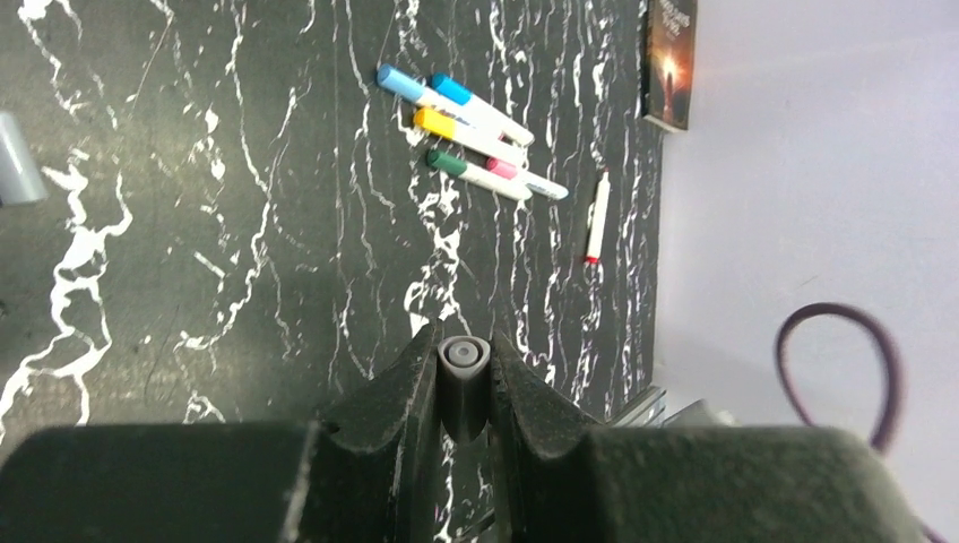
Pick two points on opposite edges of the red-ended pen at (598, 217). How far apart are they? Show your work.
True size ≈ 11.2 cm
Edges: (592, 262), (606, 169)
Size in pixels = sqrt((606 - 592)^2 + (262 - 169)^2) = 94 px
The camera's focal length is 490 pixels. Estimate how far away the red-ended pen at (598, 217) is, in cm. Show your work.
Depth = focal length * true size / size in pixels = 490 * 11.2 / 94 = 58.4 cm
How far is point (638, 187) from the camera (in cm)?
66.2
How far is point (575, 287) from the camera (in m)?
0.533
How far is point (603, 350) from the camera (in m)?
0.609
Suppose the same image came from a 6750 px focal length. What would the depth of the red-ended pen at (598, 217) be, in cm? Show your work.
Depth = focal length * true size / size in pixels = 6750 * 11.2 / 94 = 804.3 cm
